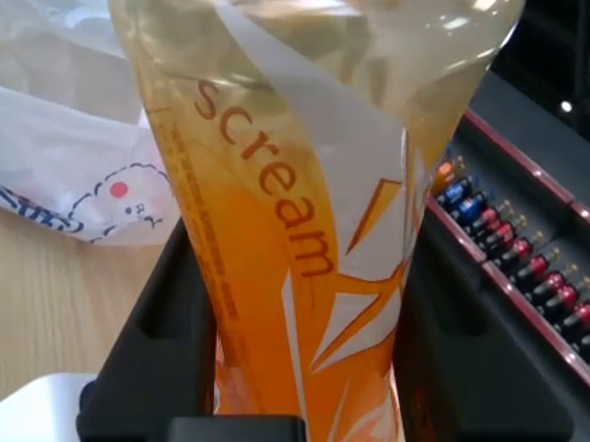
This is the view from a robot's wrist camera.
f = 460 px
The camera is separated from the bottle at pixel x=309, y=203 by 69 millimeters.
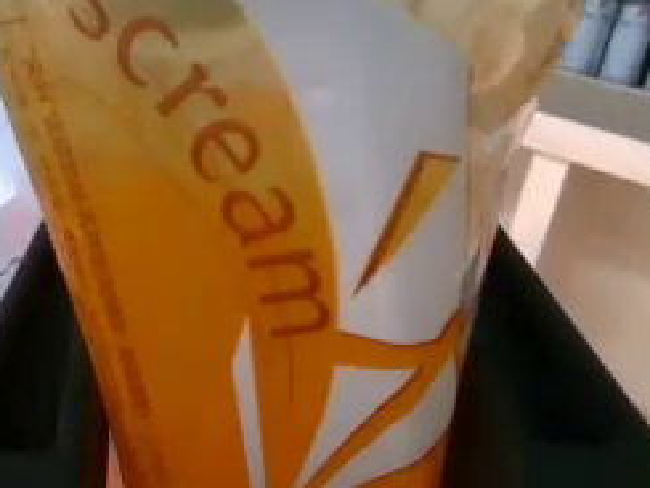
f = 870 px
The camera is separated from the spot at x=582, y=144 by 416 millimeters.
